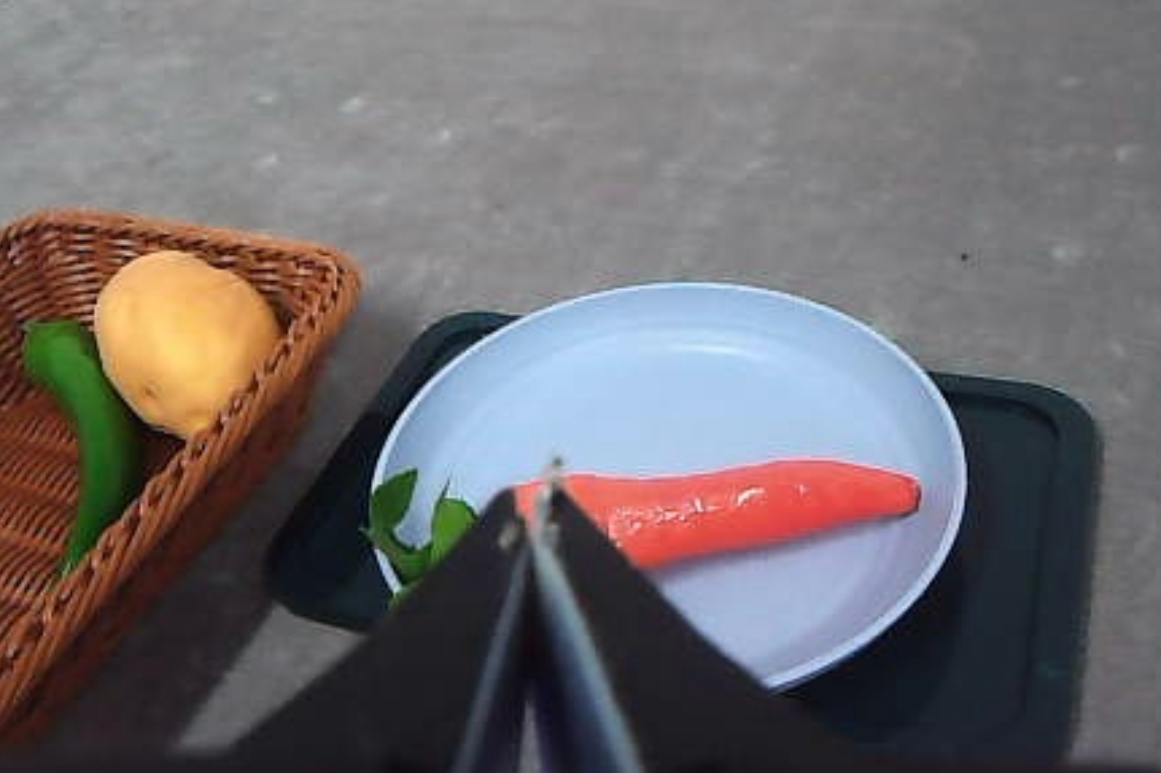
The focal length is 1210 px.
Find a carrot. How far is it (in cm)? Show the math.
Location: (661, 518)
Opposite edges: (740, 467), (746, 548)
Size in pixels = √((746 − 740)² + (548 − 467)²) = 81 px
Real size ≈ 2.6 cm
Distance = focal length × real size ÷ size in pixels = 1210 × 2.6 ÷ 81 = 38.8 cm
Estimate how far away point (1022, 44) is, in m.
0.65
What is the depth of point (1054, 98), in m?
0.61
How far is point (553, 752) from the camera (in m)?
0.11
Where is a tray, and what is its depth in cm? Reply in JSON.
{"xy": [973, 674], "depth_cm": 35.8}
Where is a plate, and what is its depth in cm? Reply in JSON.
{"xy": [666, 378], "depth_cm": 47.0}
